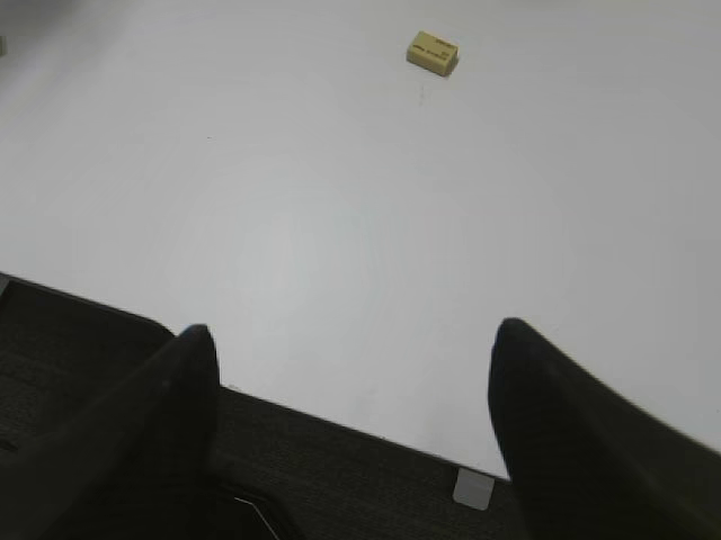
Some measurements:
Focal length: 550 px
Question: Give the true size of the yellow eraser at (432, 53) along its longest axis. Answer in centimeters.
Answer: Estimated 3.4 centimeters.

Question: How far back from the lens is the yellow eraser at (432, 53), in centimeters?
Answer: 39.5 centimeters.

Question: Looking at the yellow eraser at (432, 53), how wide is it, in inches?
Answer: 0.8 inches

